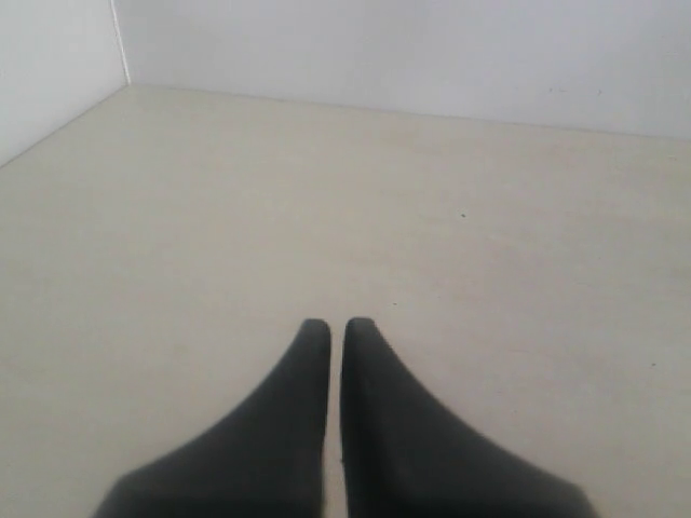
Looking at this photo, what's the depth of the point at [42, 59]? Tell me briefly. Roughly 528 mm from the viewpoint.
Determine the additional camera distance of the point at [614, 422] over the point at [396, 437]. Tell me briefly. Something like 214 mm.
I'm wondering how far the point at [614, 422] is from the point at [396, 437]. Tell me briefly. Roughly 264 mm in a straight line.
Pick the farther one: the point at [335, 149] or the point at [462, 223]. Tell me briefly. the point at [335, 149]
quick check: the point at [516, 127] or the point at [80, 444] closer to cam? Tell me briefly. The point at [80, 444], by the look of it.
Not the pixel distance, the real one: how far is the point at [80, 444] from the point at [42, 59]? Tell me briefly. About 409 mm.
